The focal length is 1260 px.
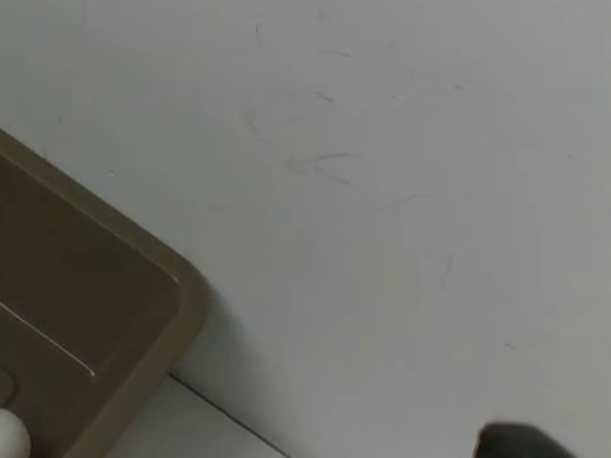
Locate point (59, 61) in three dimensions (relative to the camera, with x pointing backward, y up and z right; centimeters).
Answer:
(-62.7, 8.5, -12.4)

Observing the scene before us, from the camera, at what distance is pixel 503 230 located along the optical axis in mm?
567

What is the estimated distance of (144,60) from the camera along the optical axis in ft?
1.97

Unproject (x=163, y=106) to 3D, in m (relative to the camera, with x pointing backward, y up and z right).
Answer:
(-0.613, 0.060, -0.069)

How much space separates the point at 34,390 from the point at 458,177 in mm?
273

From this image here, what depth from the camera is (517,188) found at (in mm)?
550

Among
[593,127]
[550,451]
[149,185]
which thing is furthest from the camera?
[149,185]

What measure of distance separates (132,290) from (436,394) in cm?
16.5

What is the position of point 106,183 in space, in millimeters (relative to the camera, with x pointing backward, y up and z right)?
(-662, 24, -105)

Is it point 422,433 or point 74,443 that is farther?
point 422,433

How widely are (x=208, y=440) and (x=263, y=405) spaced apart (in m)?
0.04

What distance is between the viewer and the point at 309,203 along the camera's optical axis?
23.88 inches

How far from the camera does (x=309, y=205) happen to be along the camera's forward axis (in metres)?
0.61

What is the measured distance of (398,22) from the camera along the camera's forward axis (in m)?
0.53

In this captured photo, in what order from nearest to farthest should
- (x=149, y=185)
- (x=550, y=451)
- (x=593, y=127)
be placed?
(x=550, y=451) → (x=593, y=127) → (x=149, y=185)

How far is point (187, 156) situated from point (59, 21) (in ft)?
0.30

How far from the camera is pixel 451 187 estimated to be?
56.4 cm

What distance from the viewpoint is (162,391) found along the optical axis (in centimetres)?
72.2

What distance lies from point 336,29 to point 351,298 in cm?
14.9

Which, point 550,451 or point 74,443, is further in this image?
point 74,443

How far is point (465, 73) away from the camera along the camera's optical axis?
527 mm

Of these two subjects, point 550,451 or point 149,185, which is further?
point 149,185

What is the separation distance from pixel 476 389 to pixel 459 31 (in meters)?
0.20
